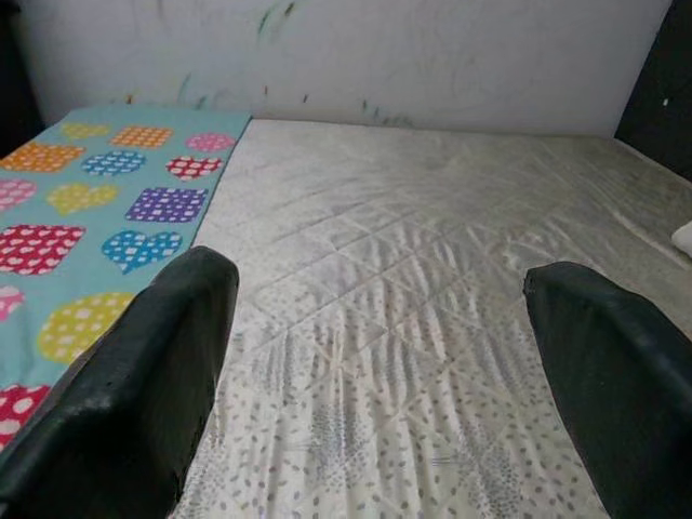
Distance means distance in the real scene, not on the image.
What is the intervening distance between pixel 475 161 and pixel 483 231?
1.258 ft

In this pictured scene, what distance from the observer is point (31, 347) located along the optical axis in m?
0.551

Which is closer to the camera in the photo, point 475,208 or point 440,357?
point 440,357

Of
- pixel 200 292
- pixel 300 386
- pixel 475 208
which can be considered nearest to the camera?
pixel 200 292

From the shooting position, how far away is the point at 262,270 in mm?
718

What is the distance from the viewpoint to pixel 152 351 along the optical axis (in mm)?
62

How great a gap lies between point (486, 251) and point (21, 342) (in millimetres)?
727

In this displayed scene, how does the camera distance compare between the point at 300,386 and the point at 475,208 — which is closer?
the point at 300,386

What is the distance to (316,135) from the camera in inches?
49.73

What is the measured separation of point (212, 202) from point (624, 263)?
2.645 ft

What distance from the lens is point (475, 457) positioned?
46.6 centimetres

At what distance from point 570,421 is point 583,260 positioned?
83.6 cm

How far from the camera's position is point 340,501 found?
1.380 feet

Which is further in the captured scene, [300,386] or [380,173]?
[380,173]

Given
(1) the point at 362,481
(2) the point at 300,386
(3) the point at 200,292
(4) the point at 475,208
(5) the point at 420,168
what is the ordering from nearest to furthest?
(3) the point at 200,292, (1) the point at 362,481, (2) the point at 300,386, (4) the point at 475,208, (5) the point at 420,168

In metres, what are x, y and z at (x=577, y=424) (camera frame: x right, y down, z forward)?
(0.045, 0.033, 0.084)

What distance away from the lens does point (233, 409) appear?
0.499m

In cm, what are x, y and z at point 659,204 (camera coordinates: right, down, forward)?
(75.6, -12.0, 105.6)

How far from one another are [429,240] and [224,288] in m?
0.763

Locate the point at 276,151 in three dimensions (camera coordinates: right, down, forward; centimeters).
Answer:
(-17.7, -26.5, 113.7)

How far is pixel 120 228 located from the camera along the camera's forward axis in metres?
0.784

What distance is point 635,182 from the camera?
1.156 metres

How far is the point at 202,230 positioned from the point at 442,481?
0.579m
